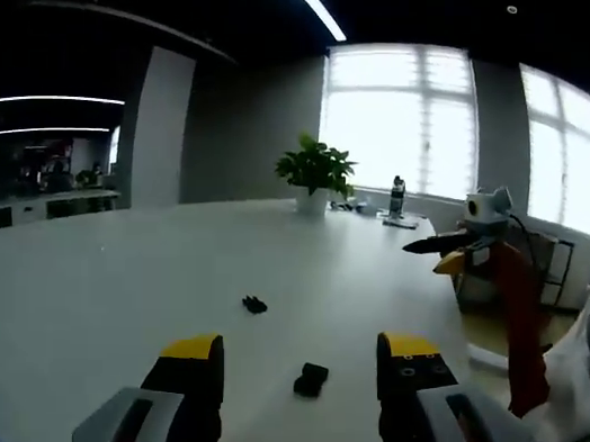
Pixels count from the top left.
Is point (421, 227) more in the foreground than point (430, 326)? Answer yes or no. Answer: no
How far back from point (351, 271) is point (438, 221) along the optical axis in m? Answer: The gap is 1.440 m.
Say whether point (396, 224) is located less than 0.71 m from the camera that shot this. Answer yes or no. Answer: no
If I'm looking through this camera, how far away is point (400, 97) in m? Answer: Looks like 1.994 m.
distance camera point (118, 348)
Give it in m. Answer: Maybe 0.144 m.
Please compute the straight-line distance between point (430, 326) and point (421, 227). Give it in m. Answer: Close to 0.860 m.
